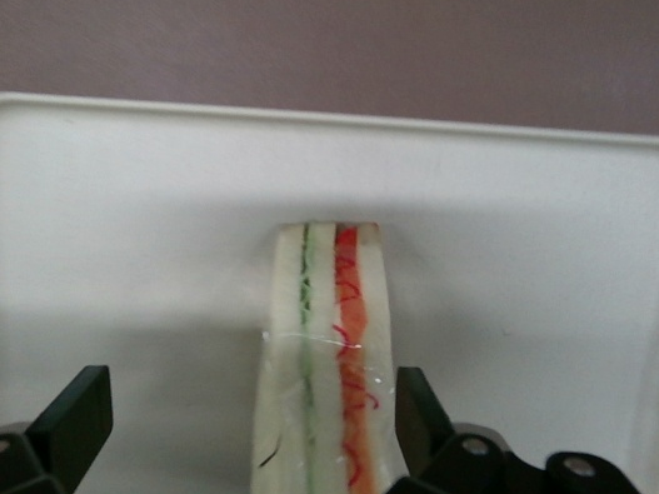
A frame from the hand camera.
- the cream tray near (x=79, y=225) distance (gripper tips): 12.5 cm
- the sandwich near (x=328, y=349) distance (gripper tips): 3.0 cm
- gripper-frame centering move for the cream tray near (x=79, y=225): left 9.1 cm; up 3.6 cm
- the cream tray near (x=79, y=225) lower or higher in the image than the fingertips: higher
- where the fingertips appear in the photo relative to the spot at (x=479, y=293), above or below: below
